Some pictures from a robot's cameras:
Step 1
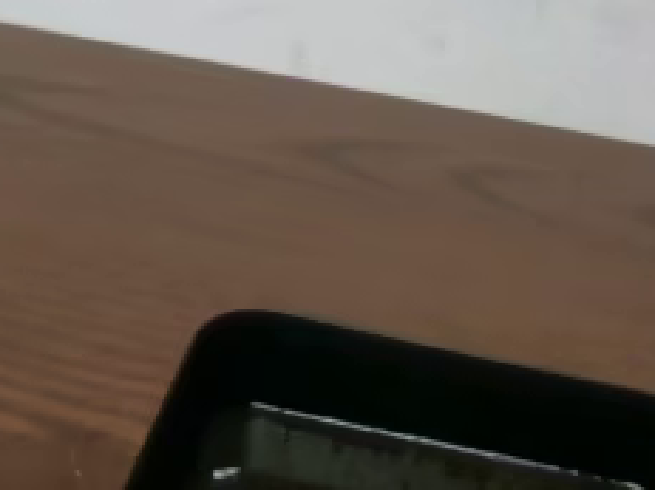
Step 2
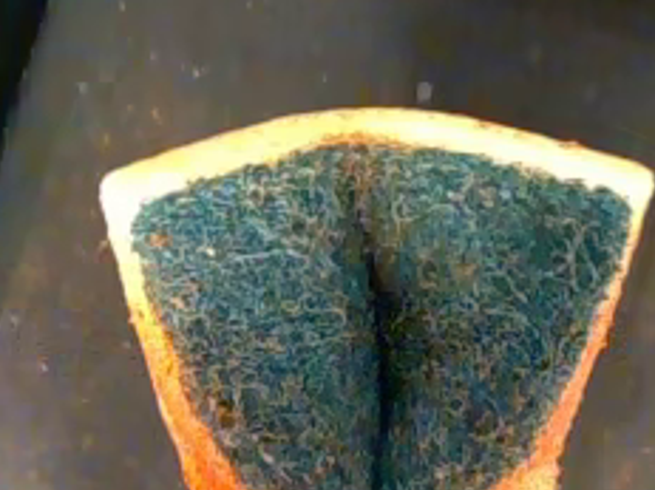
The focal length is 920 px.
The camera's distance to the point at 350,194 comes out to 89 mm.
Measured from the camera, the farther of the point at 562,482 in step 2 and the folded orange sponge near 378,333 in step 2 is the point at 562,482 in step 2.
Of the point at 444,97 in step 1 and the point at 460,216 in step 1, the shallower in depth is the point at 460,216 in step 1.
